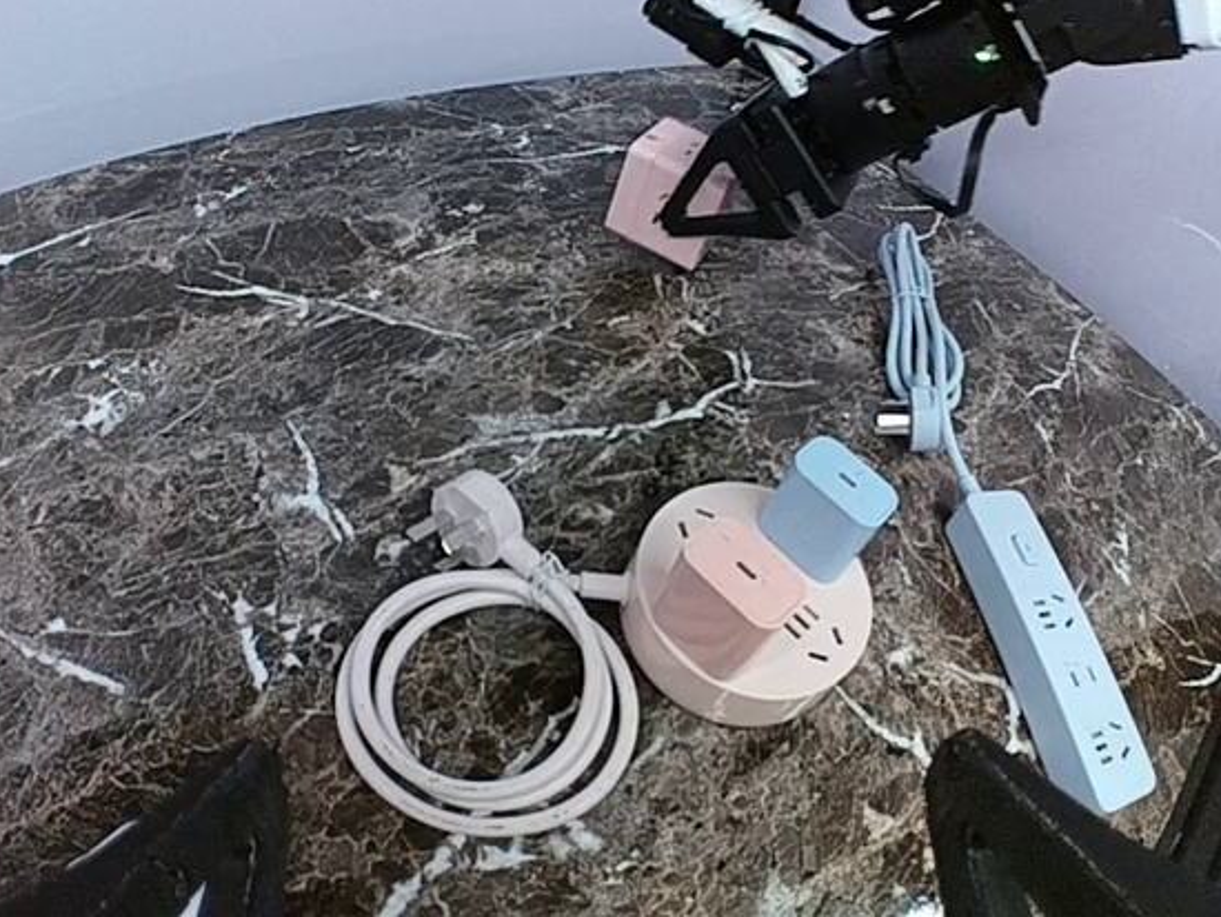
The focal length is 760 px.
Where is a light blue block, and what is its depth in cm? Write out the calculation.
Position in the image: (833, 500)
Edges: (783, 476), (867, 543)
Apparent span = √((867 - 783)² + (543 - 476)²) = 107 px
Actual span ≈ 4.1 cm
Depth = focal length × actual span / apparent span = 760 × 4.1 / 107 = 29.1 cm
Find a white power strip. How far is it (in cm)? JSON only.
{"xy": [1095, 760], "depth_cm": 25.1}
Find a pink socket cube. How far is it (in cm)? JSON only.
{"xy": [660, 156], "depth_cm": 40.8}
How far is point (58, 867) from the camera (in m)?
0.174
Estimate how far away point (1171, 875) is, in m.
0.049
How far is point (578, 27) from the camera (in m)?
0.675
